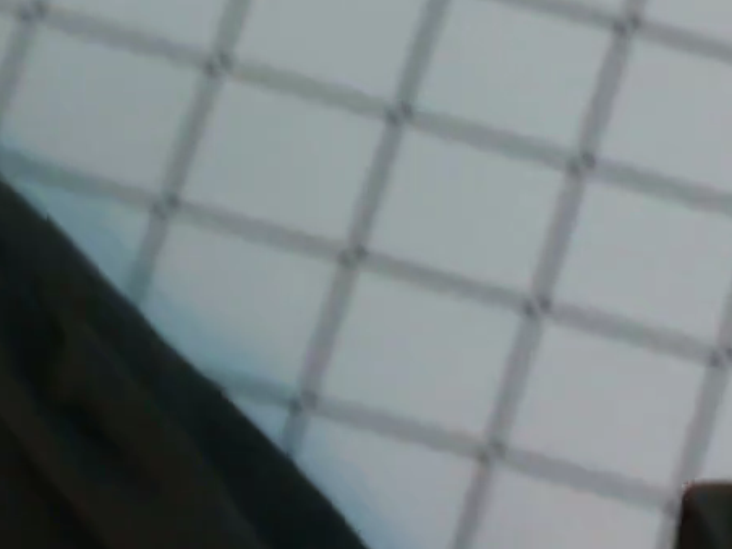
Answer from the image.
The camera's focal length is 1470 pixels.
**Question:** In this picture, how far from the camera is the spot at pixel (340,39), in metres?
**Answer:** 0.353 metres

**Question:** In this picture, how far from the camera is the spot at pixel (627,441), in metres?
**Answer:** 0.353 metres

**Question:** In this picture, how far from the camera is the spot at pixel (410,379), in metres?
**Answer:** 0.348 metres

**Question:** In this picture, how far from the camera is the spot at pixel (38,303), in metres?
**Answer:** 0.336 metres

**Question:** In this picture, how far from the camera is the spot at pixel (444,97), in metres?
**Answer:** 0.355 metres

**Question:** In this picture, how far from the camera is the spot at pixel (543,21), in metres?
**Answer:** 0.359 metres

